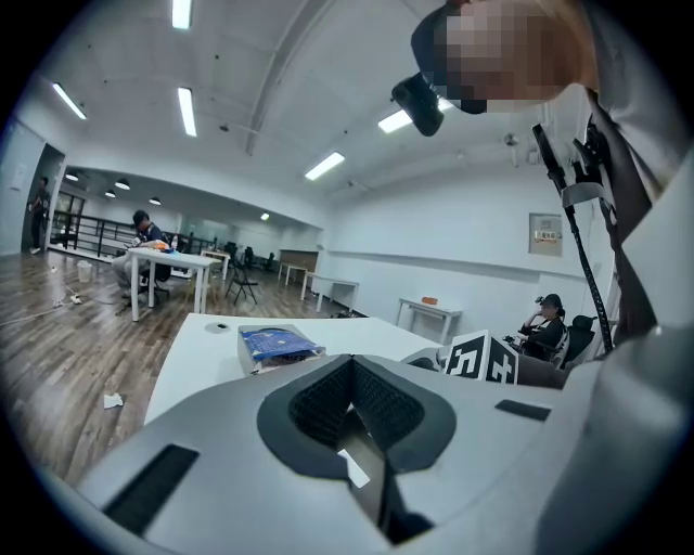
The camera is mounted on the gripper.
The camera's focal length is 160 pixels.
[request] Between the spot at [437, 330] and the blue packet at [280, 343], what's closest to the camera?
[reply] The blue packet at [280, 343].
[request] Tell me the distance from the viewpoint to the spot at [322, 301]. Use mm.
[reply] 4264 millimetres.
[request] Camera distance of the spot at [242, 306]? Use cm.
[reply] 248.2 centimetres.
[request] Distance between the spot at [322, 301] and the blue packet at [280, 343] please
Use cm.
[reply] 414.7 centimetres.
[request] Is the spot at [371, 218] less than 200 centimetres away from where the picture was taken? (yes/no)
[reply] No.
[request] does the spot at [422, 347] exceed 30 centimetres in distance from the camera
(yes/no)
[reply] Yes.
